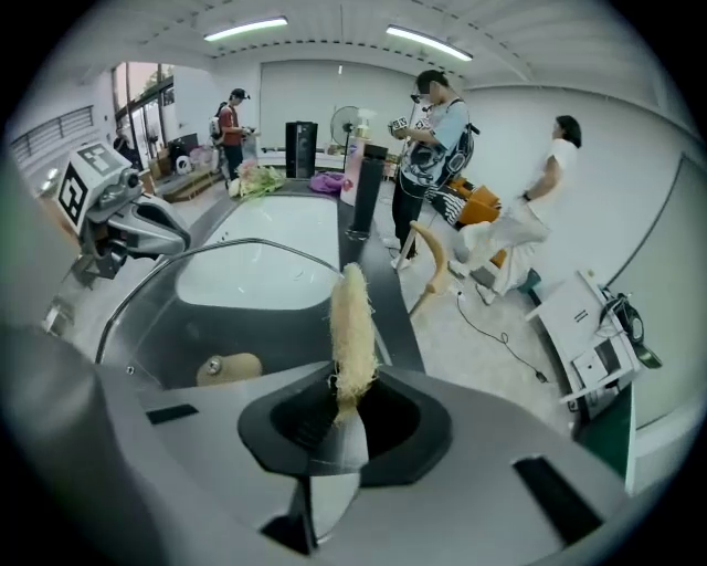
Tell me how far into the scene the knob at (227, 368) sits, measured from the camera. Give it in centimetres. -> 12.6
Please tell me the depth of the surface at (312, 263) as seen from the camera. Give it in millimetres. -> 280
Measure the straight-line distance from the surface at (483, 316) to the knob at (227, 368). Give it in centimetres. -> 174.9
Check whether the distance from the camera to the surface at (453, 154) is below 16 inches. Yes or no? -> no
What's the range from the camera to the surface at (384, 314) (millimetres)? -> 229
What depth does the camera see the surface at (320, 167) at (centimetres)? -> 370.9
